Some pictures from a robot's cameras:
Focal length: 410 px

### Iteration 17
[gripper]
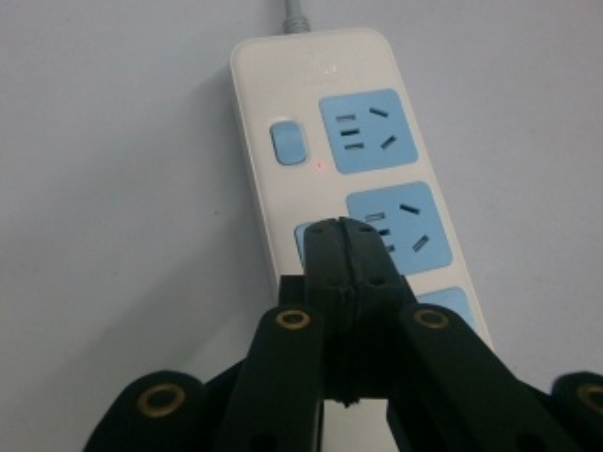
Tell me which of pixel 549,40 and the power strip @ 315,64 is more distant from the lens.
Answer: Pixel 549,40.

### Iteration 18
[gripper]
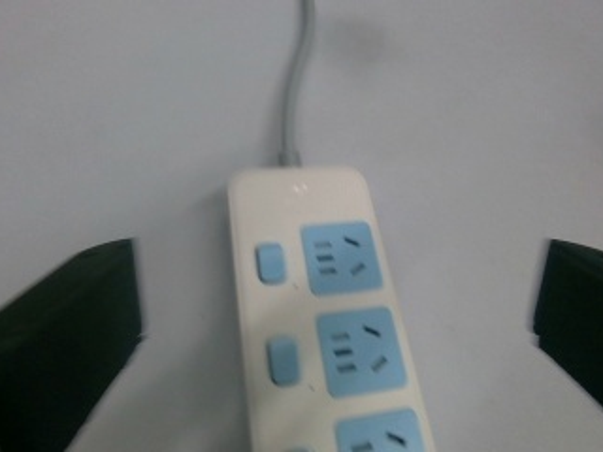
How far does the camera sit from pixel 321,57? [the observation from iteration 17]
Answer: Around 6.6in.
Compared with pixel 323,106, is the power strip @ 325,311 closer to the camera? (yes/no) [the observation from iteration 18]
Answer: Yes.
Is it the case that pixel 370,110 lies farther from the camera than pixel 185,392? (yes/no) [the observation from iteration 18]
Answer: Yes.
